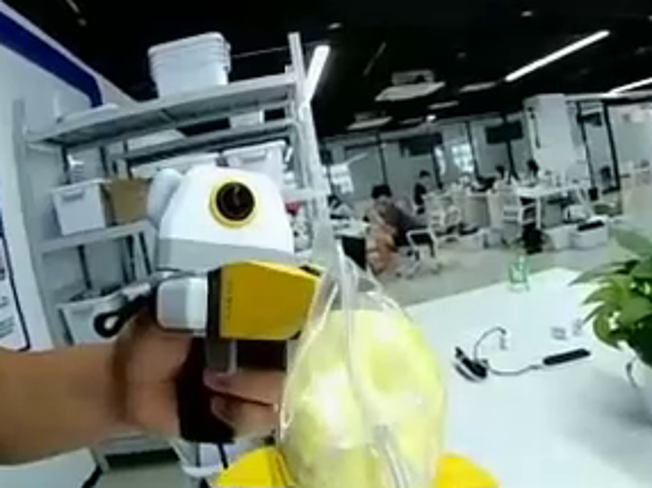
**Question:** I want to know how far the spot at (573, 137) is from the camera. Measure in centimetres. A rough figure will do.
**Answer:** 530

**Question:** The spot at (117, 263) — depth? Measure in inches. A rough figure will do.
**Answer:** 122

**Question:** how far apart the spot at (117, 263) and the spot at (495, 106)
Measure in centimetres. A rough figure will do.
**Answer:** 476

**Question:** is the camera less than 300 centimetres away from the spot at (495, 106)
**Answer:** no

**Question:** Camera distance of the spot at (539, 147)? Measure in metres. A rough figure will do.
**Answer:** 5.40

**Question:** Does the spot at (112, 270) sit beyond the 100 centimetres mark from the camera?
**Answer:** yes

